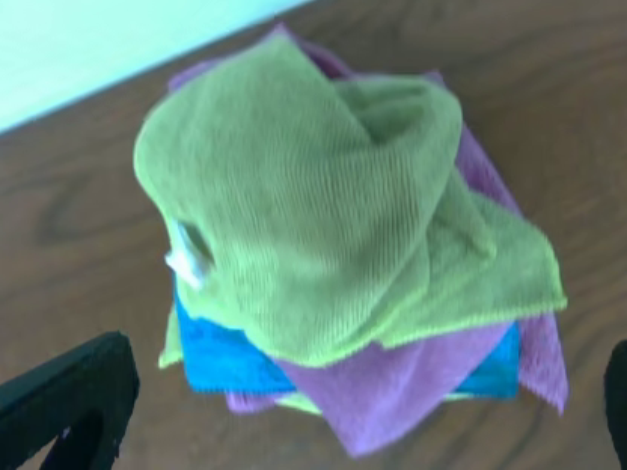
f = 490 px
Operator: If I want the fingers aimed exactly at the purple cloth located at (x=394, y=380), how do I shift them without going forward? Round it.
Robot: Correction is 0.01 meters right and 0.11 meters down.
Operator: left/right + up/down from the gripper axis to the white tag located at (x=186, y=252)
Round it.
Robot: You'd move 0.09 meters left and 0.05 meters down.
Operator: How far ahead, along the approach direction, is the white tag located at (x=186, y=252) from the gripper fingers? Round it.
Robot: Roughly 0.13 meters ahead of the tips.
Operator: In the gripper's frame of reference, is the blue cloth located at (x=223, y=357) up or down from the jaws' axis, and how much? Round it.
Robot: Move the gripper 0.12 meters down.
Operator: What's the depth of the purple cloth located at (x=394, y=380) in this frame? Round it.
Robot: About 0.23 meters from the camera.
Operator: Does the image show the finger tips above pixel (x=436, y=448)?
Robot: Yes.
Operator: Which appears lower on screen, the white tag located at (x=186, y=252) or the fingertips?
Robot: The fingertips are lower in the picture.
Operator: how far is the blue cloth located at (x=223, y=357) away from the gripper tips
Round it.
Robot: It measures 0.19 meters.
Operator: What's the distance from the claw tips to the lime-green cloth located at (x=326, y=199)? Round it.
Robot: roughly 0.10 meters
